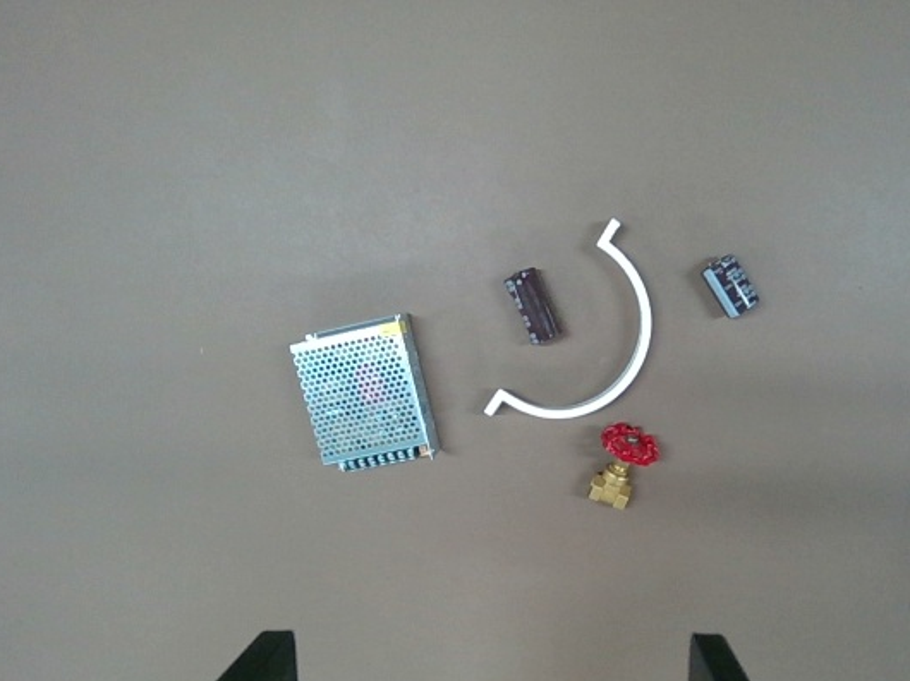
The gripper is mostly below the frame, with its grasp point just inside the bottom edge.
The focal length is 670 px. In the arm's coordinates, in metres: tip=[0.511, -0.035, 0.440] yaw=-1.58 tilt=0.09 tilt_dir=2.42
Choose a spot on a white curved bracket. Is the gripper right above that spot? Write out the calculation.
White curved bracket: at (560, 412)
Where the gripper would land: (551, 413)
Error right in the image ≈ 0.008 m
Error up in the image ≈ 0.000 m
Image right, in the arm's axes = (cos(yaw), sin(yaw)) = (cos(-1.58), sin(-1.58)) = (-0.009, -1.000)
Image up, in the arm's axes = (-sin(yaw), cos(yaw)) = (1.000, -0.009)
Move = error right × image right + error up × image up = 0.008 × (-0.009, -1.000) + 0.000 × (1.000, -0.009) = (0.000, -0.008) m
Target = tip + move = (0.511, -0.035) + (0.000, -0.008) = (0.511, -0.043) m
Distance to move = √(0.000² + (-0.008)²) = 0.008 m
Lined up (within 0.02 m)? 0.008 < 0.02, so yes
